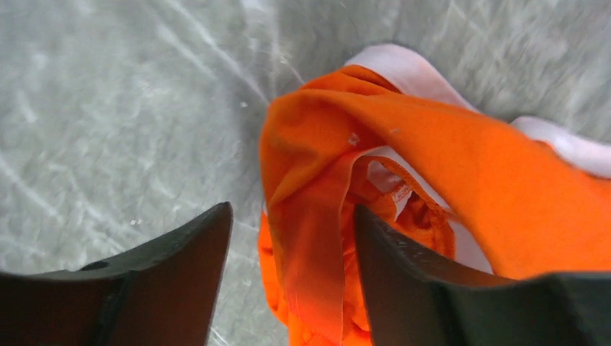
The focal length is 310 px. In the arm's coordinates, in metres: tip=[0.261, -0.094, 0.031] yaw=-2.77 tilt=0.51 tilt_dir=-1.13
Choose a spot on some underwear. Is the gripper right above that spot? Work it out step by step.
Underwear: at (491, 187)
Where the gripper would land: (292, 211)
Gap right in the image ≈ 0.076 m
Gap up in the image ≈ 0.026 m
Image right, in the arm's axes = (cos(yaw), sin(yaw)) = (cos(-2.77), sin(-2.77)) = (-0.932, -0.363)
Image up, in the arm's axes = (-sin(yaw), cos(yaw)) = (0.363, -0.932)
Move = gap right × image right + gap up × image up = 0.076 × (-0.932, -0.363) + 0.026 × (0.363, -0.932) = (-0.061, -0.052) m
Goal = tip + move = (0.261, -0.094) + (-0.061, -0.052) = (0.200, -0.146) m
Length of the move = √((-0.061)² + (-0.052)²) = 0.080 m
Lined up (within 0.02 m)? 0.080 ≥ 0.02, so no
